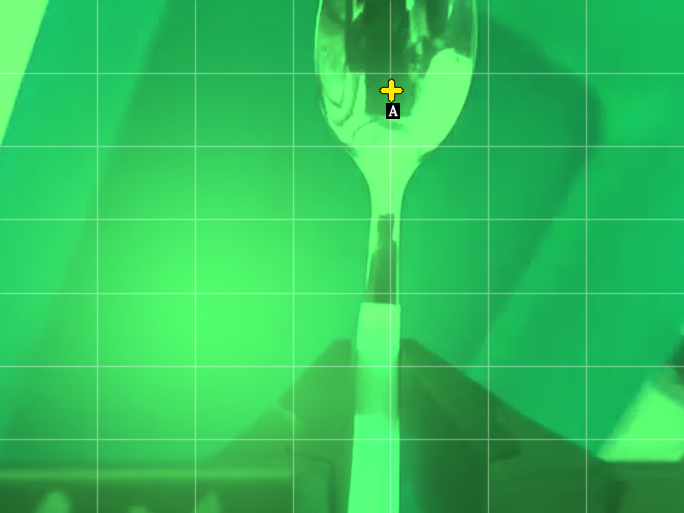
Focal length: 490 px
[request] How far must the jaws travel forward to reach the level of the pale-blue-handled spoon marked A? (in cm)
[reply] 1.3cm
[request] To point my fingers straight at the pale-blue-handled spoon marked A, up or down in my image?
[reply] Up
